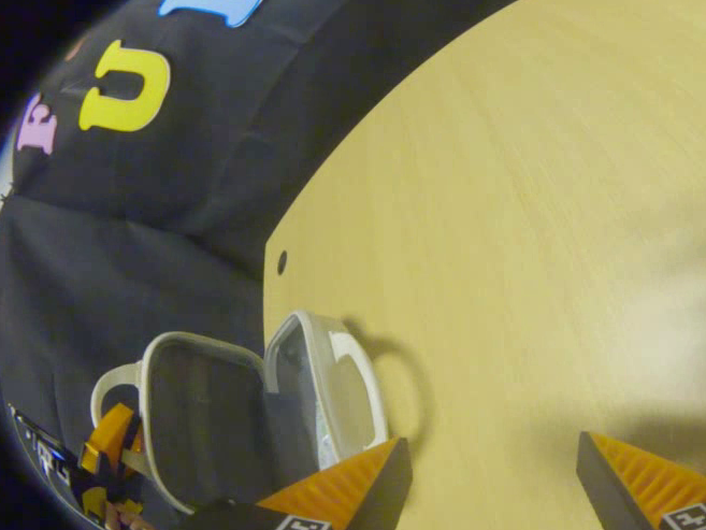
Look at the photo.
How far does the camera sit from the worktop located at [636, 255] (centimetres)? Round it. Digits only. 15
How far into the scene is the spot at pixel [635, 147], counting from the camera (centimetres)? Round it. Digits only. 17
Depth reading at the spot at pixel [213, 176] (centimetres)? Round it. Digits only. 92
